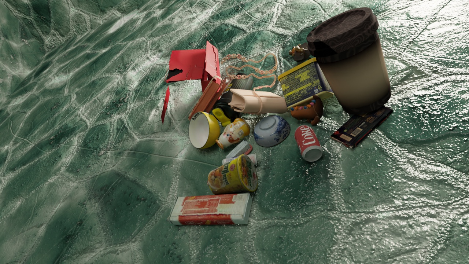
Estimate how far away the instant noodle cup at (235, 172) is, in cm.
88.0
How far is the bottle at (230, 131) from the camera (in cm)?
102.1
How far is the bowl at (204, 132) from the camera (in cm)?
107.1
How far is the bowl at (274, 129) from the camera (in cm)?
98.5
